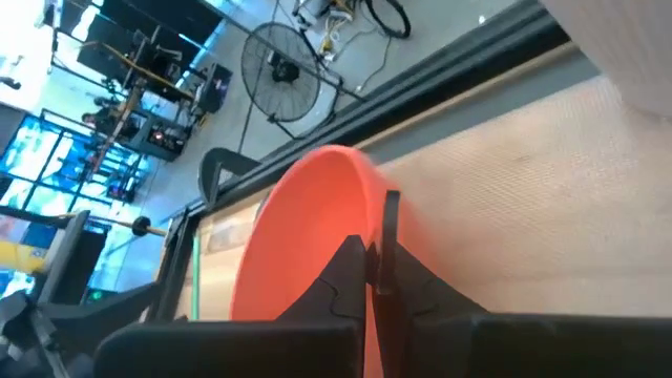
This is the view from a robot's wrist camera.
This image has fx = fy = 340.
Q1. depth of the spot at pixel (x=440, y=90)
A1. Around 0.24 m.

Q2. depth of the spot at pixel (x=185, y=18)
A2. Around 4.12 m.

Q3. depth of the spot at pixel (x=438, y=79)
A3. Around 0.23 m.

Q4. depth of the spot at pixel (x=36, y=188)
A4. Around 4.12 m.

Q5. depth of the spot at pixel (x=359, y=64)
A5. Around 1.94 m.

